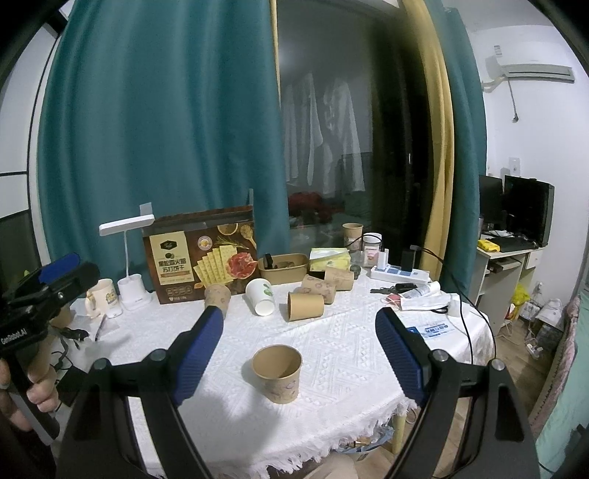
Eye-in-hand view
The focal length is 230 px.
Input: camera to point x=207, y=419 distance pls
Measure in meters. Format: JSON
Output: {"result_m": 0.260}
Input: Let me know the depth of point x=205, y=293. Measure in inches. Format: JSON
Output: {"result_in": 22.5}
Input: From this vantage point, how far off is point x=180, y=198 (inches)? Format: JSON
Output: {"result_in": 25.3}
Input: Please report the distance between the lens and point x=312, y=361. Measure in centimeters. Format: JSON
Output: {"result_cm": 39.6}
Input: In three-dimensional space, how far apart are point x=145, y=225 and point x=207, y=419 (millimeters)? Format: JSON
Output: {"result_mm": 481}
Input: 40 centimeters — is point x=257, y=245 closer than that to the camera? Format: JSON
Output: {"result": false}
